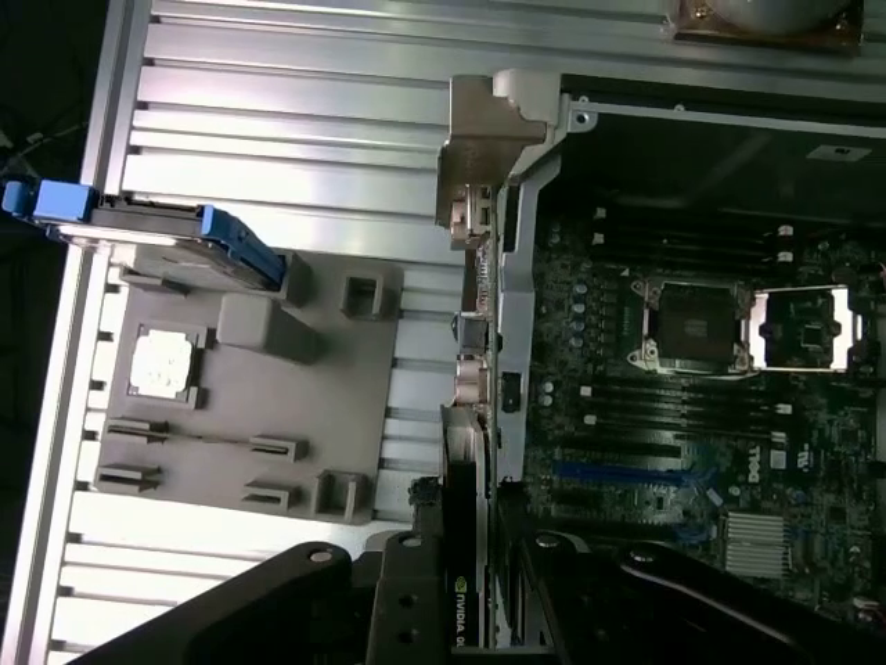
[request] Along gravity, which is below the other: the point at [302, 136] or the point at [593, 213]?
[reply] point at [302, 136]
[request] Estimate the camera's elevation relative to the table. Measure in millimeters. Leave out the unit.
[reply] 435
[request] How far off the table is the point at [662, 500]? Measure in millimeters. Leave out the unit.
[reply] 17
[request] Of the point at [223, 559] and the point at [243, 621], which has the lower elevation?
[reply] point at [223, 559]
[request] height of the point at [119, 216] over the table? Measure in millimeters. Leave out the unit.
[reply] 157
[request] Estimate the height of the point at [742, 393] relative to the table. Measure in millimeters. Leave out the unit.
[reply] 18
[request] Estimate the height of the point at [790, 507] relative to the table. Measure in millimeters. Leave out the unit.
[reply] 16
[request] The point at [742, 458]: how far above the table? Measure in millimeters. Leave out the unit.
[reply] 16
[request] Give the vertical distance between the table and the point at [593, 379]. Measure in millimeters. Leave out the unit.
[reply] 20
